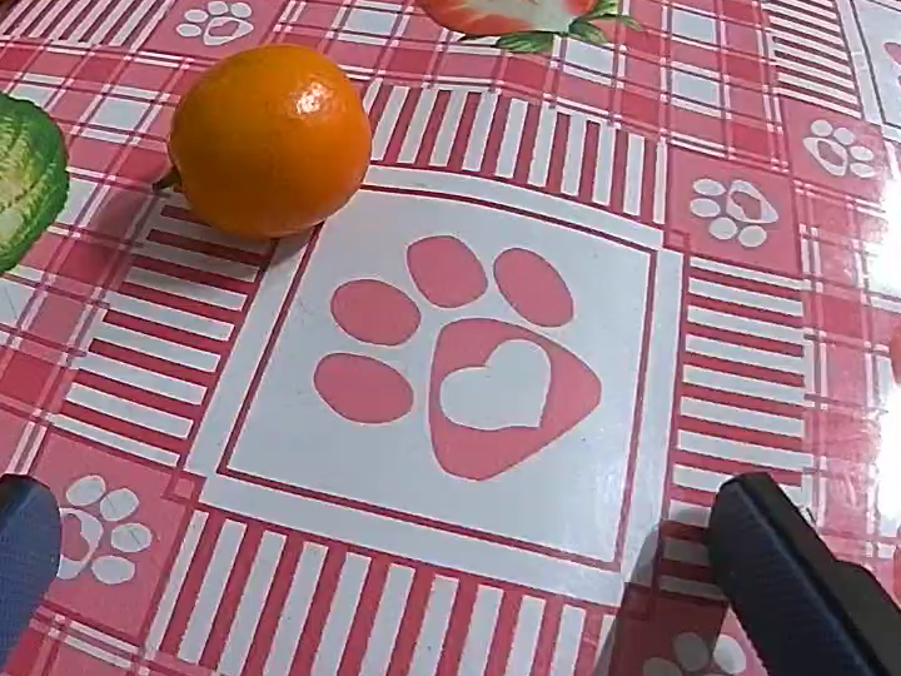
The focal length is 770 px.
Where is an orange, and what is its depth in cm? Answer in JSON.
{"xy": [270, 138], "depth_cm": 12.5}
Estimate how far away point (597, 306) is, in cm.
13.6
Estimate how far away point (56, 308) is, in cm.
13.7
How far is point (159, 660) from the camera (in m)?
0.10
